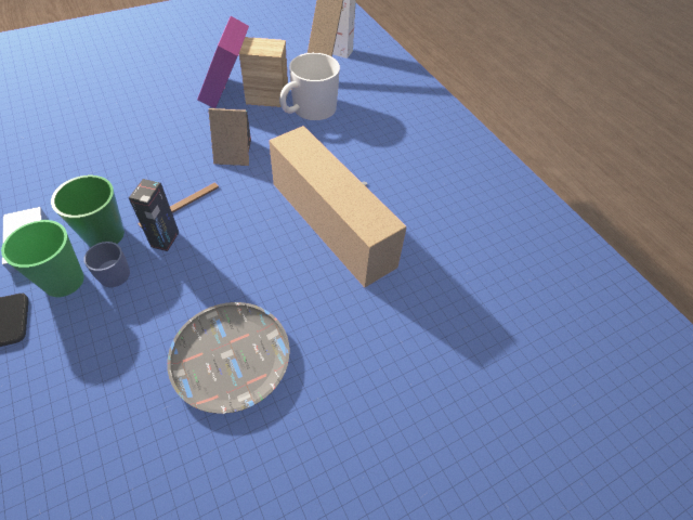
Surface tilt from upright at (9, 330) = 90 degrees
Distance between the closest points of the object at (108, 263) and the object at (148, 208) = 3.6 cm
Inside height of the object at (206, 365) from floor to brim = 1.1 cm
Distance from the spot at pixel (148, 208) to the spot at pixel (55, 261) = 11.7 cm
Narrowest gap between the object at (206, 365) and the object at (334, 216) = 11.9 cm
